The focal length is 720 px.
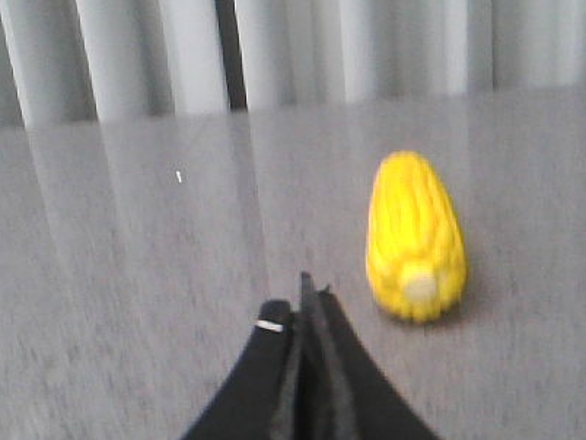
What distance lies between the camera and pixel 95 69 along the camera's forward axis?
2.601ft

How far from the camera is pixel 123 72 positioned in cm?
80.3

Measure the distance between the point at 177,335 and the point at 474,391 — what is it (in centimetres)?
15.1

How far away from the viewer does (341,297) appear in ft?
1.302

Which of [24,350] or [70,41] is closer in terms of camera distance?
[24,350]

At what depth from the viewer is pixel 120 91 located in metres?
0.809

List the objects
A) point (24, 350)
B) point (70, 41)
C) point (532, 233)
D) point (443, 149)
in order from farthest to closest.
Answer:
point (70, 41)
point (443, 149)
point (532, 233)
point (24, 350)

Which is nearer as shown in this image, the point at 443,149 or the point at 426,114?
the point at 443,149

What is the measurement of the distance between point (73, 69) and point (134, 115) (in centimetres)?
8.9

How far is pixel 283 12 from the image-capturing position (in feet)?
2.519

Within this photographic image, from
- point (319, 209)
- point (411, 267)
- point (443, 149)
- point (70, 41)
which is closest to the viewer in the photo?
point (411, 267)

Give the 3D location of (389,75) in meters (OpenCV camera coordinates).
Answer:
(0.106, -0.158, 0.775)

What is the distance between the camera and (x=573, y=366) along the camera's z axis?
325mm

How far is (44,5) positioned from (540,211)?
0.582m

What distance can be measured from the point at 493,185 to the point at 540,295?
15.6 cm

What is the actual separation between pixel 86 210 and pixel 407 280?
11.68 inches

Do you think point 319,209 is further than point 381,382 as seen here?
Yes

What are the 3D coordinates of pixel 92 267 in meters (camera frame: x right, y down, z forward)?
(-0.127, 0.030, 0.461)

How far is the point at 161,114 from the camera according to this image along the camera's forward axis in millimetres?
838

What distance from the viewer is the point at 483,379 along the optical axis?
1.058ft

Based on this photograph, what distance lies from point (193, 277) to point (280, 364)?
1.147 feet

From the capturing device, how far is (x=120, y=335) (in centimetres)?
38.3

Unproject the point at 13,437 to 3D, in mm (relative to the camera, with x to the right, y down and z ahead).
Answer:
(-119, 92, 318)
